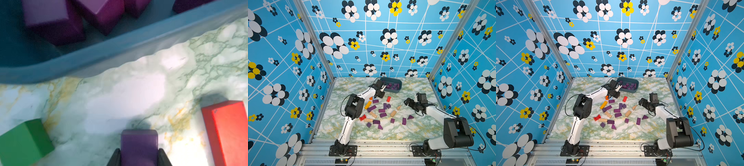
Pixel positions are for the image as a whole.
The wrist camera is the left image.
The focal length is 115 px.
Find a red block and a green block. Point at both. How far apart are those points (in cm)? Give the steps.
Red block: at (232, 142), depth ≈ 9.5 cm
Green block: at (22, 146), depth ≈ 8.8 cm
Gap across the image ≈ 16.6 cm
Depth gap = 9.5 − 8.8 = 0.7 cm
Straight-line distance = √(gap across the image² + depth gap²) = √(16.6² + 0.7²) = 16.6 cm
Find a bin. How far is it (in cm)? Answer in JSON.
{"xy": [109, 51], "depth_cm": 4.4}
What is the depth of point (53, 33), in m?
0.09
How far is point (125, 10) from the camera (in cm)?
10.7
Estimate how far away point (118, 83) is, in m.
0.11
